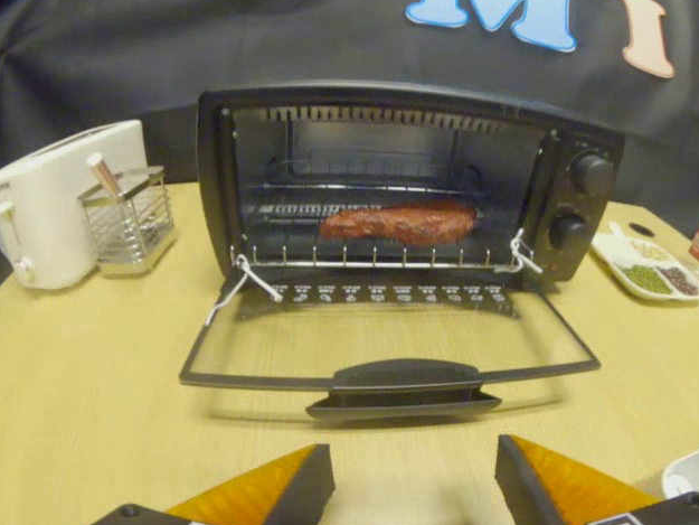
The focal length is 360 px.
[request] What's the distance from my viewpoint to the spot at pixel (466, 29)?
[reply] 19.9 inches
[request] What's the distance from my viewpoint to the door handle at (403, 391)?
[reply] 7.5 inches
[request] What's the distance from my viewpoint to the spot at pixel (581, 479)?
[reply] 3.2 inches
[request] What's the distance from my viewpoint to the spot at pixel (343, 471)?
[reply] 7.2 inches
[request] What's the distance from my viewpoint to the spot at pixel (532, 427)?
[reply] 7.9 inches
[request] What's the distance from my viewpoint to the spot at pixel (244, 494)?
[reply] 3.8 inches
